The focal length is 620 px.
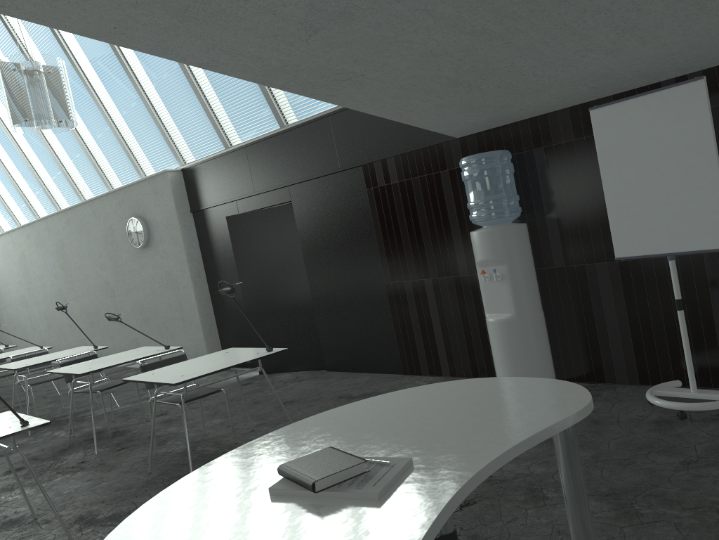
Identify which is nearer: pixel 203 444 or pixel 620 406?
pixel 620 406

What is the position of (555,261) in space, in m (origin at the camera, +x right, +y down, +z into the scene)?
(1.45, -0.06, 4.59)

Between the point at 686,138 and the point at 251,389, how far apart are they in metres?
4.51

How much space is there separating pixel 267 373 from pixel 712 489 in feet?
16.3

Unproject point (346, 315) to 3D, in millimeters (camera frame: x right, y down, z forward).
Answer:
(-130, 453, 6224)

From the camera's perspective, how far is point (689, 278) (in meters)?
3.99

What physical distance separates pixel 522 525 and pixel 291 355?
14.3 ft

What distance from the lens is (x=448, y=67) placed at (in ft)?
11.5

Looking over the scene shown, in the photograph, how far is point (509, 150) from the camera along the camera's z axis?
470cm

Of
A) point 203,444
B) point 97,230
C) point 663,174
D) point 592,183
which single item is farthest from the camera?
point 97,230

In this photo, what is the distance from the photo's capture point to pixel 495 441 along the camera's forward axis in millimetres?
1643

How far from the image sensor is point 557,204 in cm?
450

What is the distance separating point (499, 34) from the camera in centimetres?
312

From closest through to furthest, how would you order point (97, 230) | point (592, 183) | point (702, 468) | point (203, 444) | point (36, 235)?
point (702, 468)
point (592, 183)
point (203, 444)
point (97, 230)
point (36, 235)

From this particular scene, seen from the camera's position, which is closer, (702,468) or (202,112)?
(702,468)

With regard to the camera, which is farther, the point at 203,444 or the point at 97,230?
the point at 97,230

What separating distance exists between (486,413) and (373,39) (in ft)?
6.63

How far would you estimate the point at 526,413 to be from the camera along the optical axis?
5.98ft

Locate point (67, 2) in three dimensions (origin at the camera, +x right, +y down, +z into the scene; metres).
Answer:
(-1.21, -1.11, 2.58)

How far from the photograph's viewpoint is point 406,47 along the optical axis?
3.21m

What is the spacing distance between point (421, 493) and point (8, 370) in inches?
309

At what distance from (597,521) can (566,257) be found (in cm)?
227

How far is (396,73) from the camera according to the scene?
3554 millimetres
